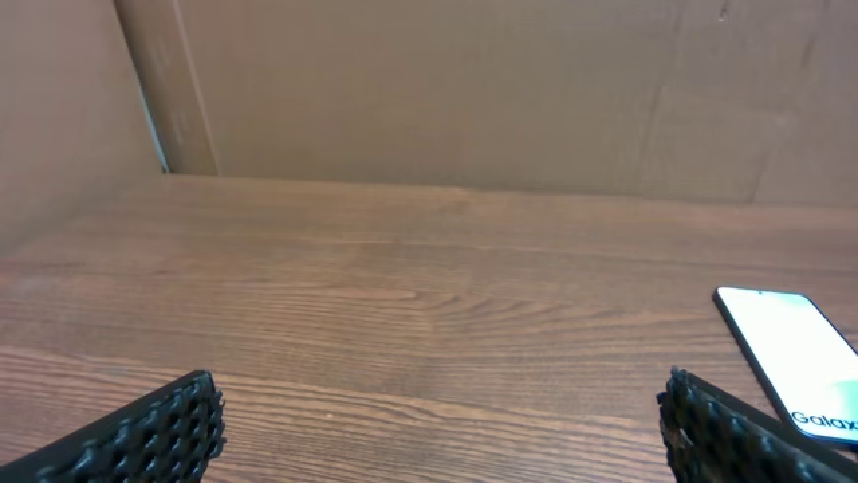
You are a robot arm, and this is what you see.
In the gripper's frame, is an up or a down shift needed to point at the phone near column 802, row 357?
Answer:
down
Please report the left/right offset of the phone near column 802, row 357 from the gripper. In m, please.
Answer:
0.275 m right
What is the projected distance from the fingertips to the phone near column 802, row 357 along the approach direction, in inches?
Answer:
7.0 in
